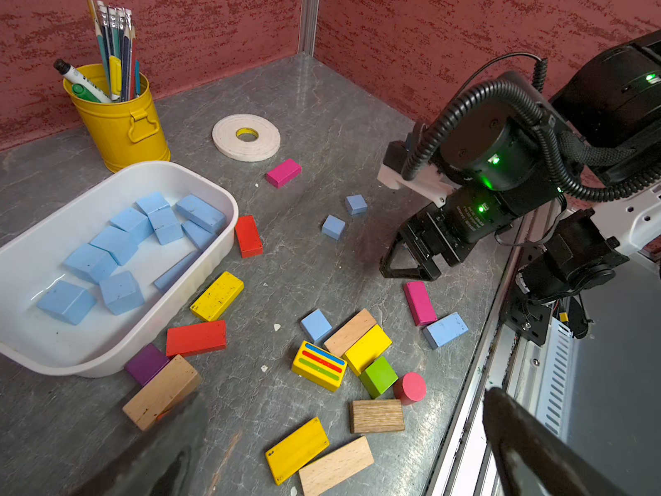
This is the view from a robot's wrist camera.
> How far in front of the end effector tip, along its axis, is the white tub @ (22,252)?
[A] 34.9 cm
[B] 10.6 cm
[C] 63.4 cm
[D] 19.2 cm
[D] 19.2 cm
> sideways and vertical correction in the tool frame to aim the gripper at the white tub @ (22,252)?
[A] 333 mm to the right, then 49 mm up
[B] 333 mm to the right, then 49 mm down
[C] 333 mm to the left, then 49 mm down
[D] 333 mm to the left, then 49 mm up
[C] 333 mm to the left, then 49 mm down
